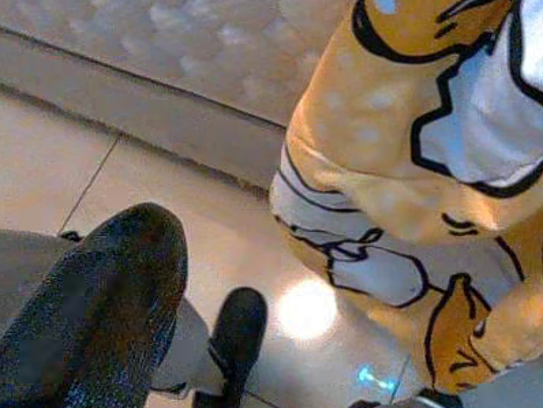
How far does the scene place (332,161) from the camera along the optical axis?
35.1cm

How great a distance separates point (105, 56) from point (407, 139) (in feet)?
1.235

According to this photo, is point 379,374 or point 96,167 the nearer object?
point 379,374

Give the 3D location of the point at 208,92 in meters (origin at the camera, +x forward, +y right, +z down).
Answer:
(0.519, -0.061, -0.105)

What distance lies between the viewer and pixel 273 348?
0.724 m

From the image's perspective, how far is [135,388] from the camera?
83 millimetres

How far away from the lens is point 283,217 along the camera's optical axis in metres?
0.471

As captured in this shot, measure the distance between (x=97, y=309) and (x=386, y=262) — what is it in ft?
1.380

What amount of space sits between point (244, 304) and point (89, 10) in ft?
1.348

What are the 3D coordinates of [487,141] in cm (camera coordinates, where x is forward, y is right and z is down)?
(24.0, 9.7, -2.8)

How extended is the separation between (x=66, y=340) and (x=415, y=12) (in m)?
0.212

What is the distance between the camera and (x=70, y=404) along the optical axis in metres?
0.064

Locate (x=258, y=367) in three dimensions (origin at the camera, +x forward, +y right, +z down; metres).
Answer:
(0.722, -0.018, 0.210)

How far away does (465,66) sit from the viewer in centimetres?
24.4

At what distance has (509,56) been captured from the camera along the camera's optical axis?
7.72 inches

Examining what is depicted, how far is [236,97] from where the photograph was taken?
0.500 m

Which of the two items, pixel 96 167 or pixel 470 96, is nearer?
pixel 470 96

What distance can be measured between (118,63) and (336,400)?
468 millimetres

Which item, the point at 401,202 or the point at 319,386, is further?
the point at 319,386

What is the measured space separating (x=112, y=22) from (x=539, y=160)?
388 mm

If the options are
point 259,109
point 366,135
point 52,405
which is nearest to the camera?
point 52,405

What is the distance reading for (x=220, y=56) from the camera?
0.440 meters

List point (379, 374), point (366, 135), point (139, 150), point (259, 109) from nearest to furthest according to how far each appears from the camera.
point (366, 135), point (259, 109), point (379, 374), point (139, 150)
